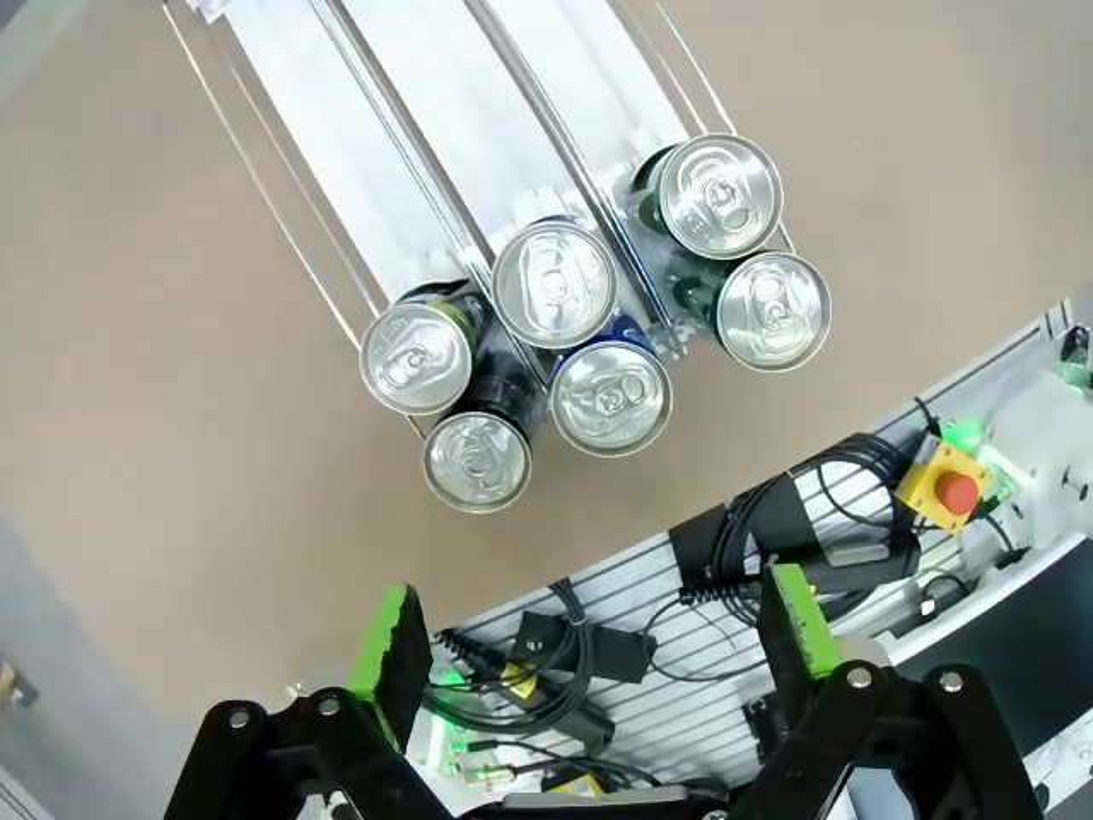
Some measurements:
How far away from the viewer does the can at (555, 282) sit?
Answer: 24.6 cm
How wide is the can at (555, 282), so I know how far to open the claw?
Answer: 5.2 cm
